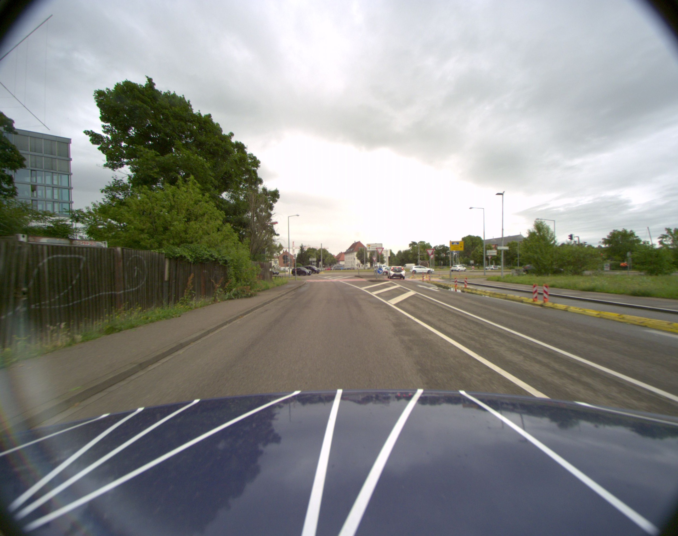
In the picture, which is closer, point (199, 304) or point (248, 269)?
point (199, 304)

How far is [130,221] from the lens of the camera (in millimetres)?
11014

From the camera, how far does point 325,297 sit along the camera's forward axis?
43.9 ft

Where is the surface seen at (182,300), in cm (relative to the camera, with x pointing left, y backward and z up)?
(568, -855, -109)

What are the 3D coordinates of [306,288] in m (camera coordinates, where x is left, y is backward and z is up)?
(2.92, -20.66, -1.49)

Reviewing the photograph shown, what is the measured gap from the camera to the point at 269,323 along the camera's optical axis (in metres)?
7.30

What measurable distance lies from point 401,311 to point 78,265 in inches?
343

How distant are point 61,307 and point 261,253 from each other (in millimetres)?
17406

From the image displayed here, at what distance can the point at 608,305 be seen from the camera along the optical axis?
914 centimetres

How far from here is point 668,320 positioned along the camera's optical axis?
7004 millimetres

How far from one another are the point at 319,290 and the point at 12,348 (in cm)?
1433

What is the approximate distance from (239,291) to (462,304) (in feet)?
32.6

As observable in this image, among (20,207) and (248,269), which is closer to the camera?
(248,269)

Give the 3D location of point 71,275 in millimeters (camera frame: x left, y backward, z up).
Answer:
(5690, -5032, -103)

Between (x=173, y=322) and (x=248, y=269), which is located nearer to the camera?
(x=173, y=322)

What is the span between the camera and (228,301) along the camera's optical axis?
1132cm

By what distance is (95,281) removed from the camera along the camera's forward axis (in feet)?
18.2

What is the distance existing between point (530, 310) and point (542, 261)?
2120cm

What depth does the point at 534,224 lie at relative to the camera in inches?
1026

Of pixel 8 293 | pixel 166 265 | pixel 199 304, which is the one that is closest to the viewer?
pixel 8 293

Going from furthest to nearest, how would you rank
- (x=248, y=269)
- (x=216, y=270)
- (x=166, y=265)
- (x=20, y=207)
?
(x=20, y=207)
(x=248, y=269)
(x=216, y=270)
(x=166, y=265)

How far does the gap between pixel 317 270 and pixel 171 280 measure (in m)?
45.6

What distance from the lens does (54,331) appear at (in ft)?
15.5
